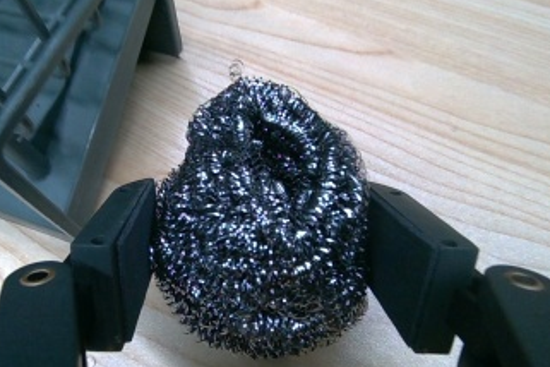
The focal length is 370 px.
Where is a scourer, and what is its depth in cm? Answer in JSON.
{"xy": [257, 249], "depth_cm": 7.9}
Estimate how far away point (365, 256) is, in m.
0.089
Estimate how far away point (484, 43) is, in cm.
15.9
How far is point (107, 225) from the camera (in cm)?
7.6
